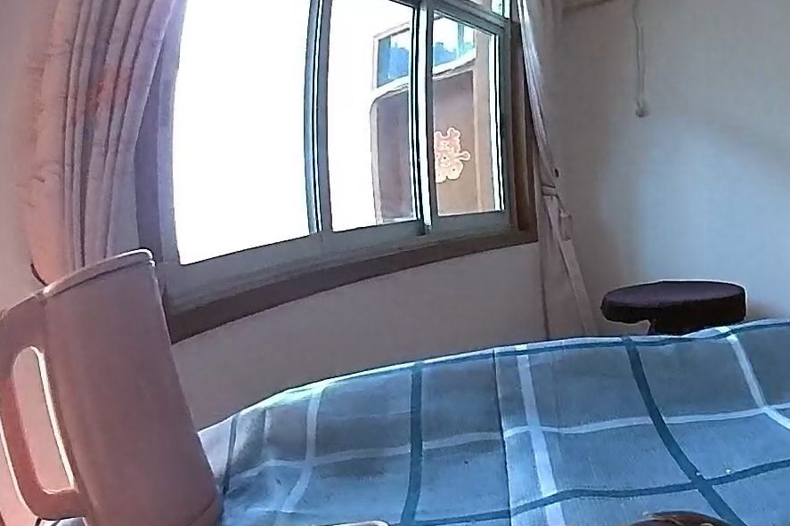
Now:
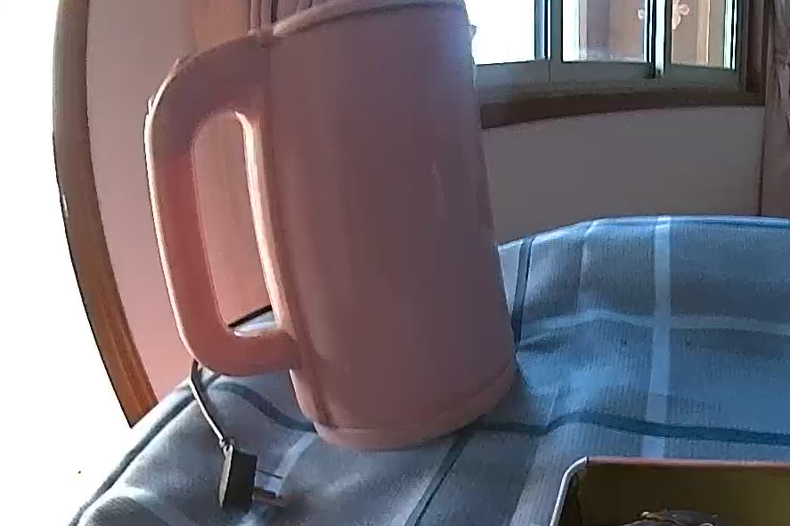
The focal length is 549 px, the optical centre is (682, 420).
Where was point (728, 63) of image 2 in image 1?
[498, 205]
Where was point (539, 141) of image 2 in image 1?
[316, 313]
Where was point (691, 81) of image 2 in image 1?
[460, 230]
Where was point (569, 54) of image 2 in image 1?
[341, 223]
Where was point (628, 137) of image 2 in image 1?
[401, 296]
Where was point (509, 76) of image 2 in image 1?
[286, 253]
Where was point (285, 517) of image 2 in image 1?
out of view
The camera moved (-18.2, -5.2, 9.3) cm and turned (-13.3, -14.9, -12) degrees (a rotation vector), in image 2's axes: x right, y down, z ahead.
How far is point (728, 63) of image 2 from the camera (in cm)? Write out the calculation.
Same point in image 1: (498, 205)
Lens distortion: too large to triangulate
Depth ~ 191.6 cm
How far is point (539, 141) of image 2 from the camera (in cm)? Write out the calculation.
Same point in image 1: (316, 313)
Lens distortion: too large to triangulate
Depth ~ 116.4 cm
